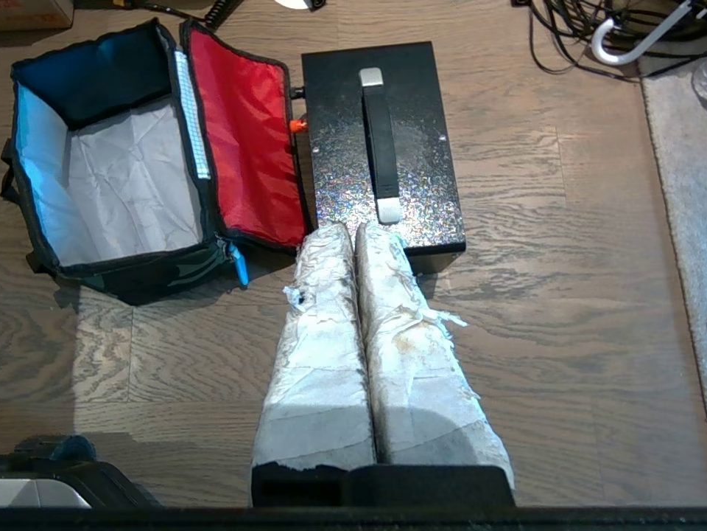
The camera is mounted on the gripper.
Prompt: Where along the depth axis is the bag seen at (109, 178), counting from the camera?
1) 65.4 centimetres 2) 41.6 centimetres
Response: 1)

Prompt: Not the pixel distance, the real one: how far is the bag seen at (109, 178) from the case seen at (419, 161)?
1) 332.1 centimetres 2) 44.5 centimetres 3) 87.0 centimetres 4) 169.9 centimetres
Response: 2)

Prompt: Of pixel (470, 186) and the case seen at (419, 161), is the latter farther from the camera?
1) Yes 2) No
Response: 2)

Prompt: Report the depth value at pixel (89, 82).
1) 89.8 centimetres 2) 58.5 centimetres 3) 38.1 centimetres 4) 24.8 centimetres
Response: 2)

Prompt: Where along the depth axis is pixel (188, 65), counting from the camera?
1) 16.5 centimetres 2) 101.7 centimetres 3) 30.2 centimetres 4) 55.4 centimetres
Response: 4)

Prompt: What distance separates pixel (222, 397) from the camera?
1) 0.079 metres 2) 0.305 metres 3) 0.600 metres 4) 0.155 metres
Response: 3)

